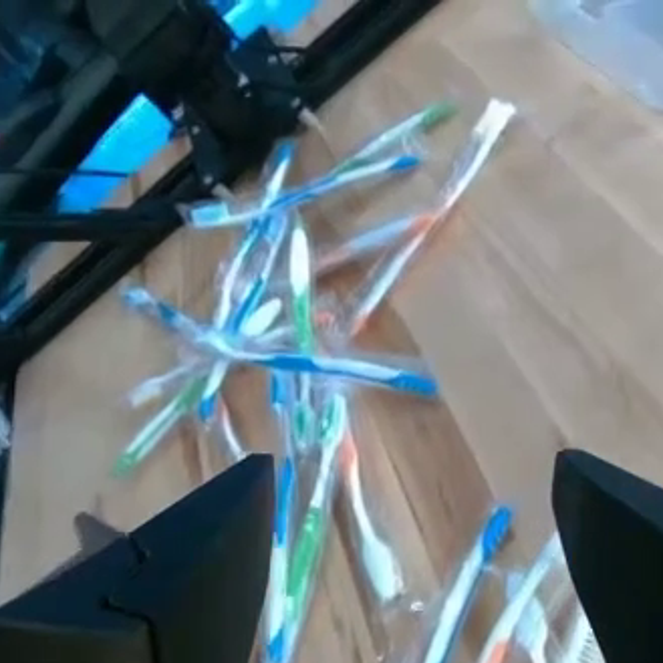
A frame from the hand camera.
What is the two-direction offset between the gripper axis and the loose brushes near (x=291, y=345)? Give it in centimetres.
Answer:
left: 5.9 centimetres, down: 8.6 centimetres
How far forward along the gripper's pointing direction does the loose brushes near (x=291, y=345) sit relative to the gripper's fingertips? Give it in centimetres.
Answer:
31.2 centimetres
